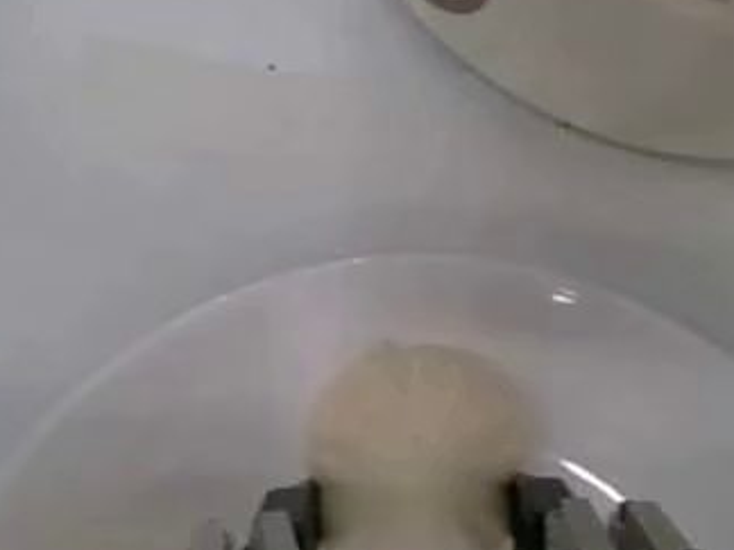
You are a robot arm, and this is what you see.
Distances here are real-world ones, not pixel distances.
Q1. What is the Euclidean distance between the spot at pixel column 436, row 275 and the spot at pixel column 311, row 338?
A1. roughly 0.046m

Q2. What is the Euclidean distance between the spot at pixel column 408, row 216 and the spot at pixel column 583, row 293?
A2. roughly 0.068m

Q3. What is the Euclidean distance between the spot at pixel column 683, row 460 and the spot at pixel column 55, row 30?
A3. roughly 0.269m

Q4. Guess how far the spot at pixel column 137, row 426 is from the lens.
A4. roughly 0.233m

